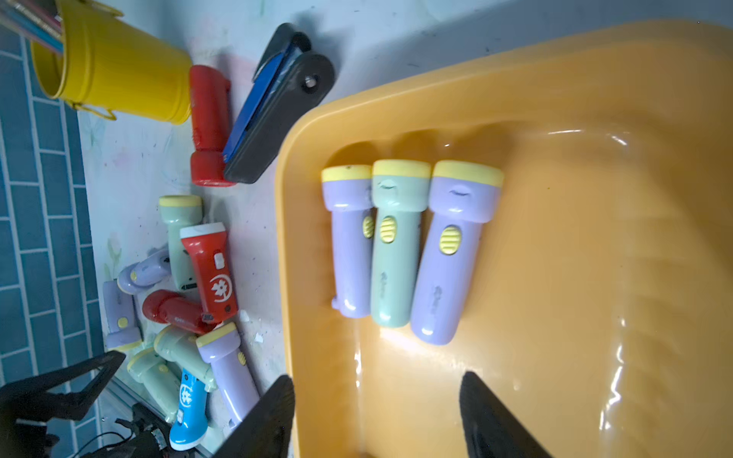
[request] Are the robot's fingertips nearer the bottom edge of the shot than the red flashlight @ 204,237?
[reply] Yes.
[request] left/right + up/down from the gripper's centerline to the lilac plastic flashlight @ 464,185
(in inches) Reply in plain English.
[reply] The sideways and vertical offset from the gripper's axis to the lilac plastic flashlight @ 464,185 is 2in right and 2in up.
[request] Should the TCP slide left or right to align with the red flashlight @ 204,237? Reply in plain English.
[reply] To grasp the red flashlight @ 204,237, the jaws have to slide left.
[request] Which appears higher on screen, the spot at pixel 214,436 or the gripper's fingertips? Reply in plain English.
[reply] The gripper's fingertips are higher in the photo.
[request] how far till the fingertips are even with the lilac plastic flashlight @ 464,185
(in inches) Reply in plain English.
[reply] The axial distance from the jaws to the lilac plastic flashlight @ 464,185 is 4in.
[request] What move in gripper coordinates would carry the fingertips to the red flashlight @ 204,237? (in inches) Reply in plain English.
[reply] In the end effector's own frame, reaching the red flashlight @ 204,237 takes a move of 8in left, 2in down and 9in forward.
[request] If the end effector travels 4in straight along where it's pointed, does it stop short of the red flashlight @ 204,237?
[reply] yes
